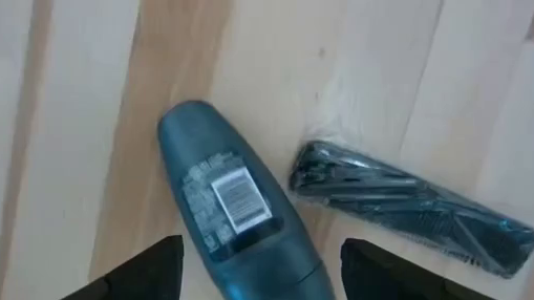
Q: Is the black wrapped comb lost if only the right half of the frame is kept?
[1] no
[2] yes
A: 1
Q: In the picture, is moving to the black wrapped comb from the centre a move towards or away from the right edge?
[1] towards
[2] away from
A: 1
